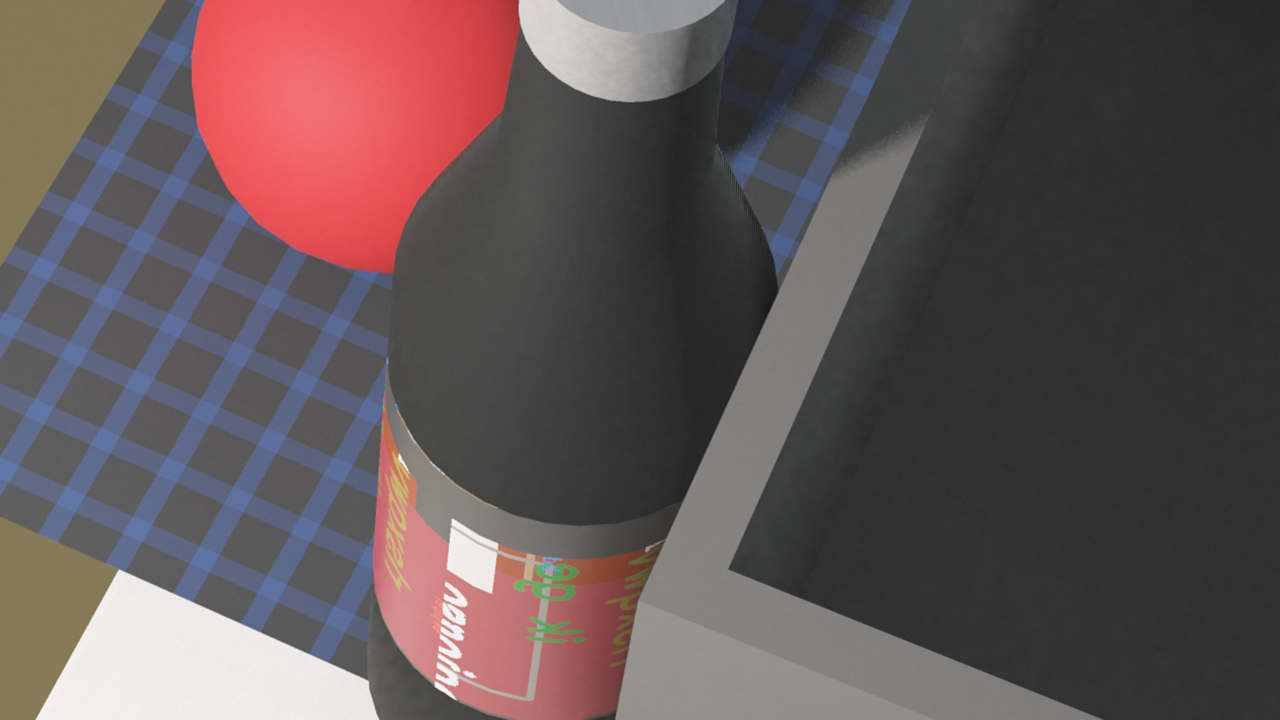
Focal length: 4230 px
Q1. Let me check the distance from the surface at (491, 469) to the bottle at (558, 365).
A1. I'd say 2.9 cm.

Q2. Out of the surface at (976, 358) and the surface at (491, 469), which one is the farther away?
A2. The surface at (976, 358) is further away.

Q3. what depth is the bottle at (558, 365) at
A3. 62.9 cm.

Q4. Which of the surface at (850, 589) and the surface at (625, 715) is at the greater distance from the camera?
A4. Probably the surface at (850, 589).

